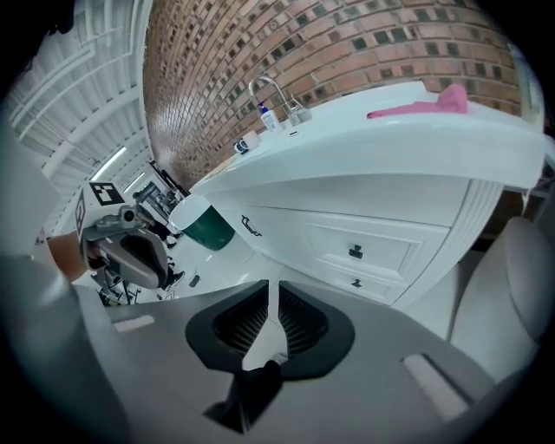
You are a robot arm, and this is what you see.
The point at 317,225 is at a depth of 30.4 cm.
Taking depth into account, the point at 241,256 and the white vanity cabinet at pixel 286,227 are 105.6 cm apart.
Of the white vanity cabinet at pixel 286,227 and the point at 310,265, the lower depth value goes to the white vanity cabinet at pixel 286,227.
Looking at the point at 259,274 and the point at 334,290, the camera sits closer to the point at 334,290.
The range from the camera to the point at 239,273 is 116.0 cm.
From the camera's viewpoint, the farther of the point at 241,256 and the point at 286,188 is the point at 241,256.
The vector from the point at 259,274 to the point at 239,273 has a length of 23.6 cm.
